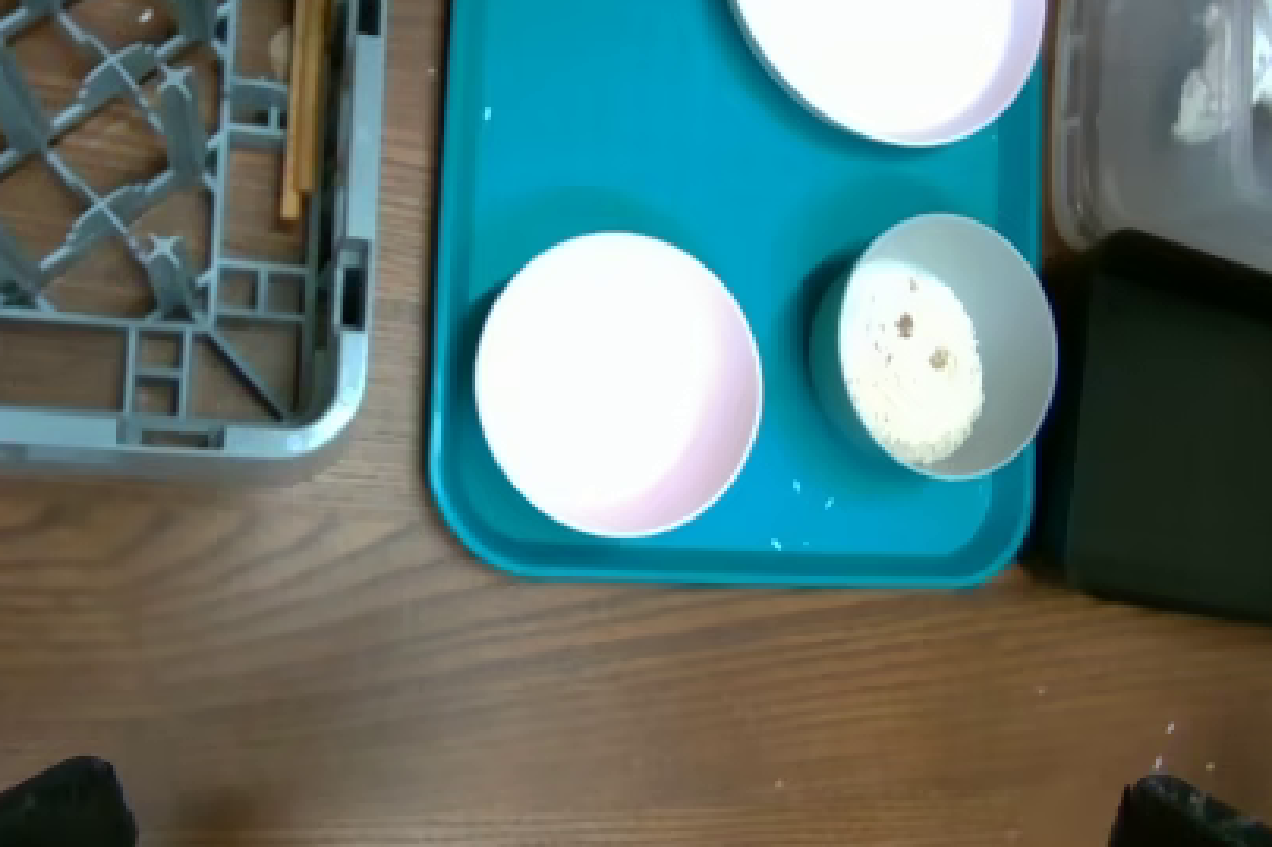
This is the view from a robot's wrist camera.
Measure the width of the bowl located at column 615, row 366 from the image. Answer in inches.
4.6 in
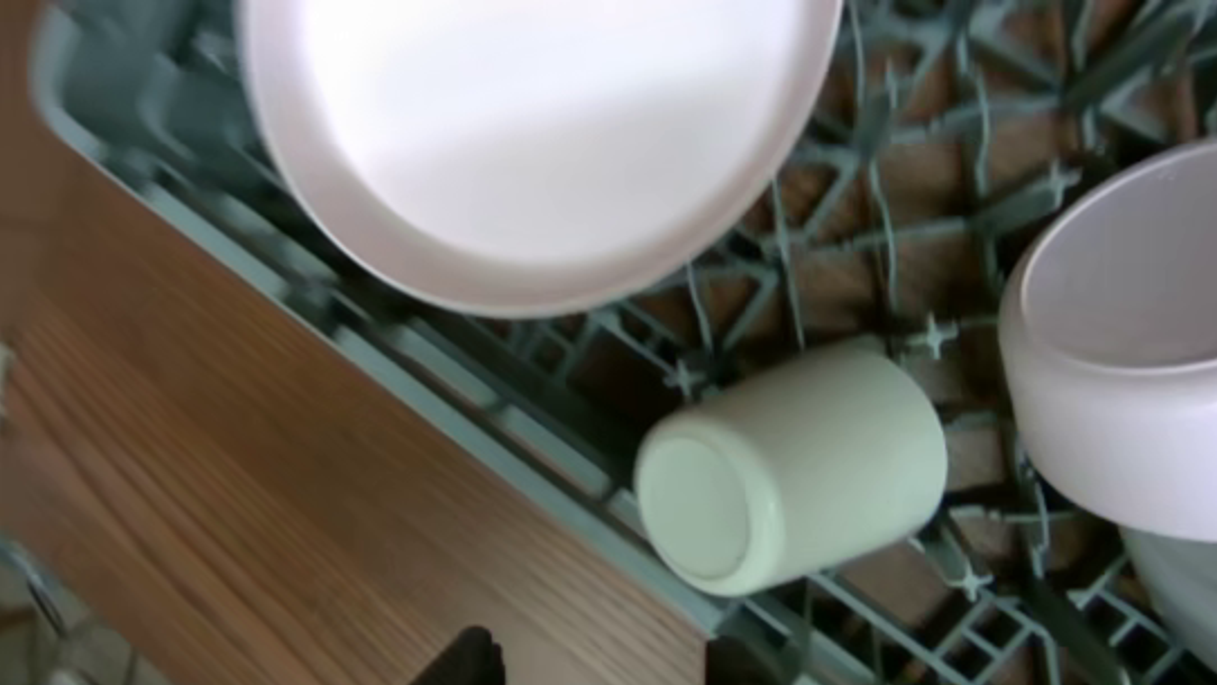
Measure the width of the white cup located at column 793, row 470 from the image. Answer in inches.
2.5 in
